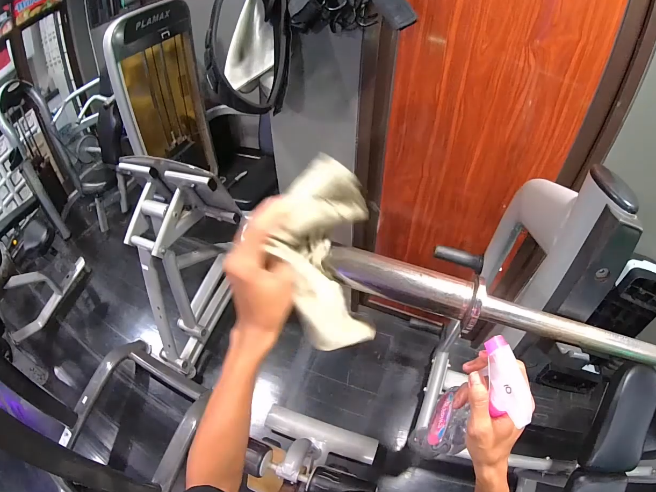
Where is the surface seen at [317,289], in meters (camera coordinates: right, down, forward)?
(-0.012, 0.047, 0.359)

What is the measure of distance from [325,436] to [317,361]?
40.2 cm

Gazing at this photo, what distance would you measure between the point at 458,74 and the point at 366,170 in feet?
1.437

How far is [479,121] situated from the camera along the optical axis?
0.790 metres

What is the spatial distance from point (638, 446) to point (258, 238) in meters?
1.163

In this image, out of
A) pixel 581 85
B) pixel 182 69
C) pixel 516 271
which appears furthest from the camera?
pixel 182 69

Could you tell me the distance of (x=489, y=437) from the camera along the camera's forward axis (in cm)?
24.0

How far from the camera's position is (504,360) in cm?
24.7

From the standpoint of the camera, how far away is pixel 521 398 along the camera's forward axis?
226mm

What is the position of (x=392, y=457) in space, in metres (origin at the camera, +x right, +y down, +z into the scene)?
(0.246, 0.913, 1.196)

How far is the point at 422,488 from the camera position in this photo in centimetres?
109.6

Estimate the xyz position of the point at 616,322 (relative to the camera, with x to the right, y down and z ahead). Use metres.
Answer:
(1.036, 0.269, 0.835)

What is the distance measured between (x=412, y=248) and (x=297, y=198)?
39.49 inches

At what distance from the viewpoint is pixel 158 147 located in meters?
1.794

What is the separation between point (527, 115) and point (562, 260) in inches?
22.05

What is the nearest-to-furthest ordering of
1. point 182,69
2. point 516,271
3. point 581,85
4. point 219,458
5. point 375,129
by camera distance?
point 219,458 < point 581,85 < point 375,129 < point 516,271 < point 182,69

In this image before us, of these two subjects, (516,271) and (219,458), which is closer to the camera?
(219,458)

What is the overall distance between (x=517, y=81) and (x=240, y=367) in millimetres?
858

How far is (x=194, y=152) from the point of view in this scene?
2.093 m

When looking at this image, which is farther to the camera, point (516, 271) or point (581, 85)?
point (516, 271)

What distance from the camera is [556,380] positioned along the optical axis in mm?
1007

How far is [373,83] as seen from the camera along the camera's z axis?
835 millimetres
